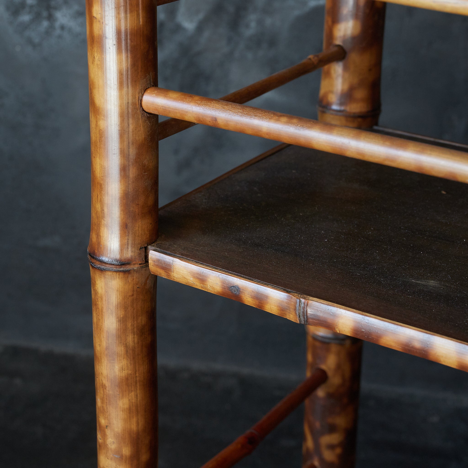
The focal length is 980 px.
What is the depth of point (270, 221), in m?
0.585
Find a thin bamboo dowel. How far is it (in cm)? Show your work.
Location: (261, 85)
Edges: (158, 132), (344, 50)
Size in the image = √((344 − 158)² + (132 − 50)²) = 203 px
Actual size ≈ 13.0 cm
Depth = focal length × actual size / size in the image = 980 × 13.0 / 203 = 62.8 cm
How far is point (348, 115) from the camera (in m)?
0.732
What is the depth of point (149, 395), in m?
0.581
